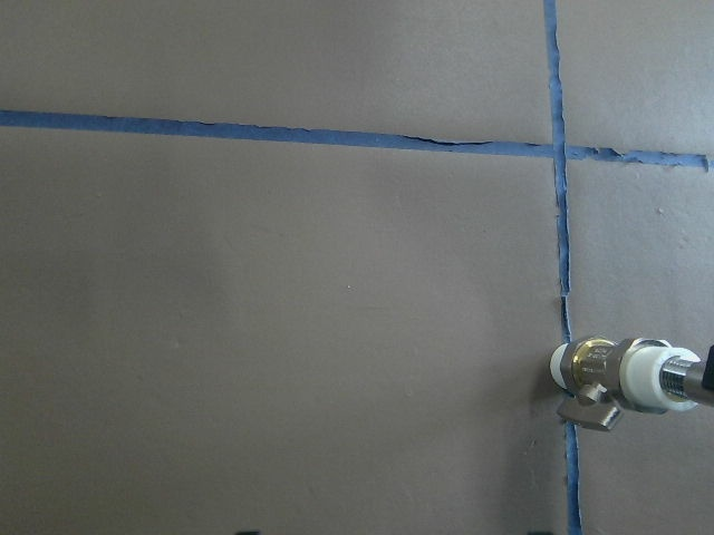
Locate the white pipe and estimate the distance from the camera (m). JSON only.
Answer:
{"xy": [637, 373], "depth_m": 0.271}

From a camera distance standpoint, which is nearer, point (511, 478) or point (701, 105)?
point (511, 478)

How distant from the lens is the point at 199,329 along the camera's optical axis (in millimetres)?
319

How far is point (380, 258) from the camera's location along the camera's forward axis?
34.5 centimetres

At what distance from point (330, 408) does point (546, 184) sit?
218 mm

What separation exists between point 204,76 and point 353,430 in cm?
24.7

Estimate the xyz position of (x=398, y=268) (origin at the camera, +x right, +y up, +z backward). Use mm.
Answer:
(28, 2, -347)

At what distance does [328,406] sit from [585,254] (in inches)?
8.31

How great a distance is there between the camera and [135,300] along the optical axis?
0.314 metres

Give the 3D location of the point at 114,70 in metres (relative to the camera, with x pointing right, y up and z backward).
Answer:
(-0.153, 0.126, -0.326)

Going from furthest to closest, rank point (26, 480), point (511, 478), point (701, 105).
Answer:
point (701, 105), point (511, 478), point (26, 480)

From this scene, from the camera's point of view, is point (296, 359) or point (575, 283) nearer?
point (296, 359)

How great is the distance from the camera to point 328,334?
334mm

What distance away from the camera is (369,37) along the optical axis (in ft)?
1.182

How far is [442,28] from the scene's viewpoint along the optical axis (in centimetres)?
37.1

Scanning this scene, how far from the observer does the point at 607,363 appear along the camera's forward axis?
29.3 cm

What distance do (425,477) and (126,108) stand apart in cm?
30.1

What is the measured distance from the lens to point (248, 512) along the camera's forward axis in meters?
0.312
